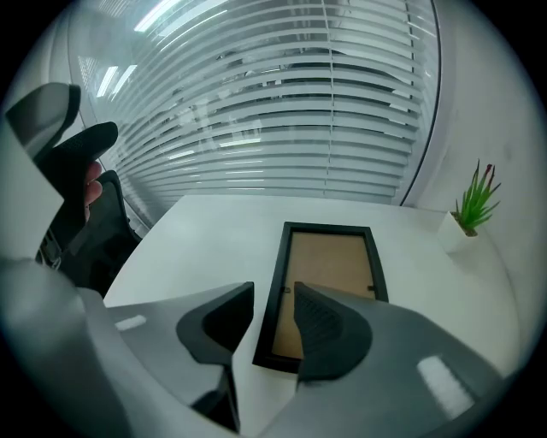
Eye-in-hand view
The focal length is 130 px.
**What's the as-the-crow-flies distance from pixel [337, 207] to pixel [330, 189] (cm)?**
5.0 centimeters

**Length of the straight line joining pixel [261, 287] and pixel [359, 130] (cm)?**
26.2 centimeters

**What distance separates pixel [244, 110] from the camera (cm)?**
17.5 centimeters

**Pixel [359, 130] nearer to the lens than pixel [330, 189]? (Y/N)**
Y

